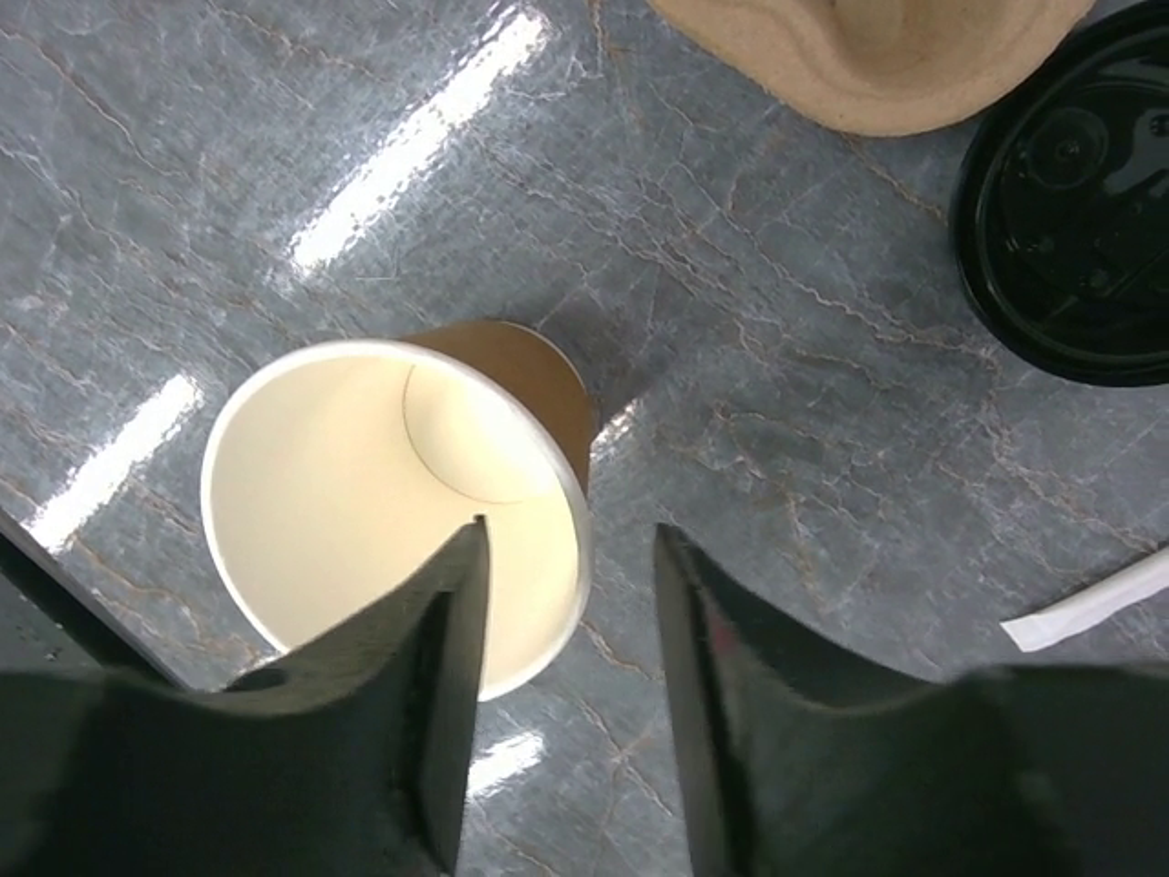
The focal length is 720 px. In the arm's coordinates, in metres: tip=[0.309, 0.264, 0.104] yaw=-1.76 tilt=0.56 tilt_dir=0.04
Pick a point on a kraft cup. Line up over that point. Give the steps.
Kraft cup: at (355, 452)
Where the gripper would land: (571, 539)
Error right in the picture ≈ -0.068 m
Error up in the picture ≈ 0.000 m
Picture right, in the arm's axes = (cos(yaw), sin(yaw)) = (cos(-1.76), sin(-1.76)) = (-0.188, -0.982)
Picture up, in the arm's axes = (-sin(yaw), cos(yaw)) = (0.982, -0.188)
Move = error right · picture right + error up · picture up = -0.068 · (-0.188, -0.982) + 0.000 · (0.982, -0.188) = (0.013, 0.067) m
New position = tip + move = (0.309, 0.264) + (0.013, 0.067) = (0.322, 0.331) m
Length of the move = √(0.013² + 0.067²) = 0.068 m
Already lined up (within 0.02 m)? 0.068 ≥ 0.02, so no
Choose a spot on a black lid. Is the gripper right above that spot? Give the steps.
Black lid: at (1062, 201)
Where the gripper would land: (571, 539)
Error right in the picture ≈ 0.118 m
Error up in the picture ≈ 0.067 m
Picture right, in the arm's axes = (cos(yaw), sin(yaw)) = (cos(-1.76), sin(-1.76)) = (-0.188, -0.982)
Picture up, in the arm's axes = (-sin(yaw), cos(yaw)) = (0.982, -0.188)
Move = error right · picture right + error up · picture up = 0.118 · (-0.188, -0.982) + 0.067 · (0.982, -0.188) = (0.044, -0.128) m
New position = tip + move = (0.309, 0.264) + (0.044, -0.128) = (0.353, 0.136) m
Length of the move = √(0.044² + (-0.128)²) = 0.135 m
Lined up (within 0.02 m)? 0.135 ≥ 0.02, so no
